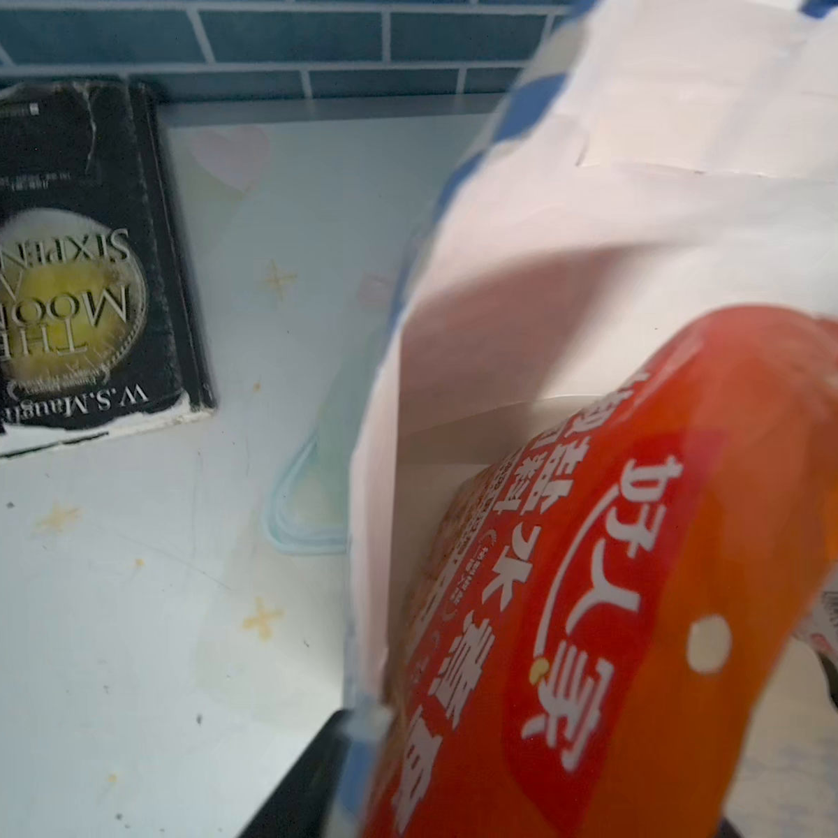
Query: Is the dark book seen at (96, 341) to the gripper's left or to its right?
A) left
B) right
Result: A
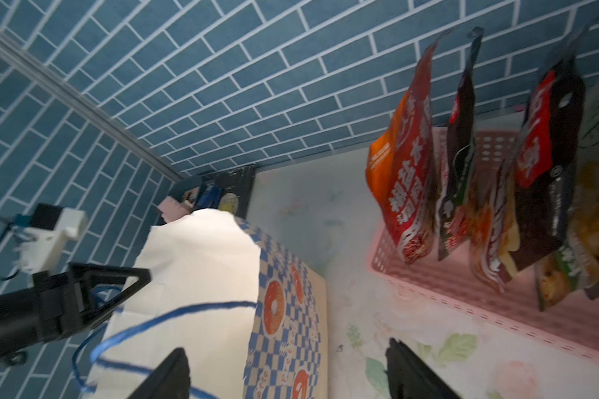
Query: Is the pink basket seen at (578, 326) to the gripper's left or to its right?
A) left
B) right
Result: B
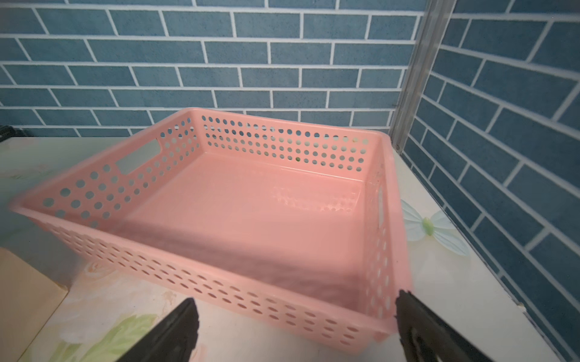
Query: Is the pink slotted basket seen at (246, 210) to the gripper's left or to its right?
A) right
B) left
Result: B
